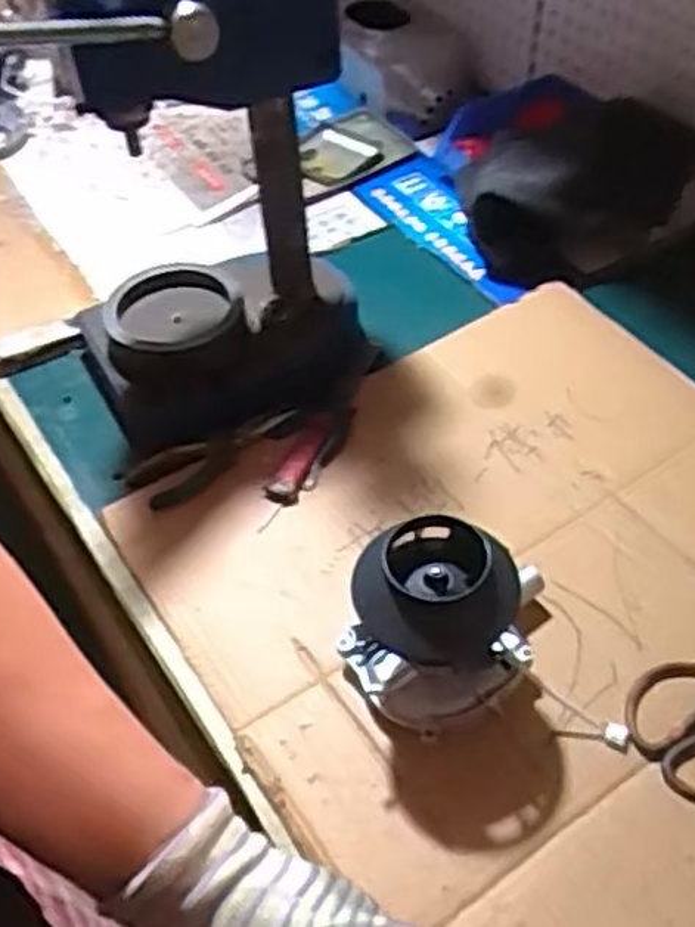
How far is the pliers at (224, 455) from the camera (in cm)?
83.4
